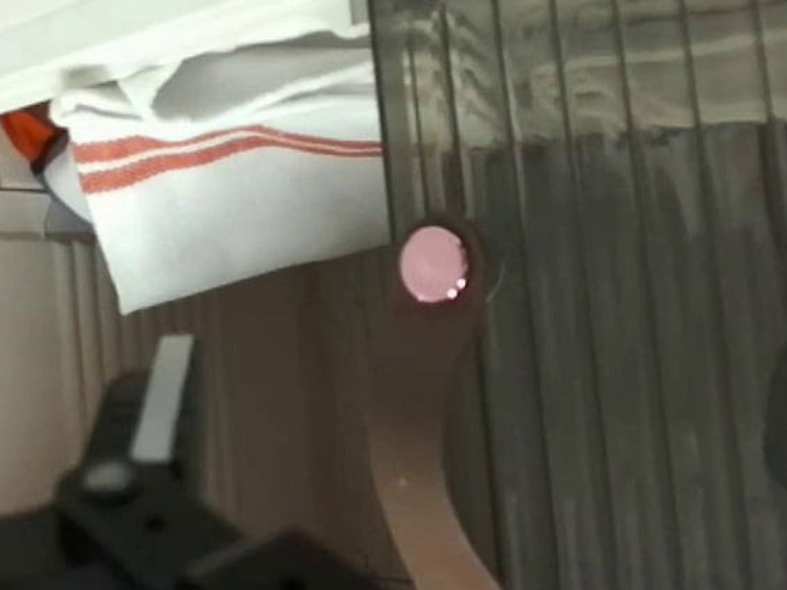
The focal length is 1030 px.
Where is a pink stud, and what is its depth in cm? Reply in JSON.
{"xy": [436, 257], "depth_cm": 19.8}
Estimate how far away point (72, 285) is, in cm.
43.8
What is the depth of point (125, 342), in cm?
46.0
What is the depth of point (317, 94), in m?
0.28
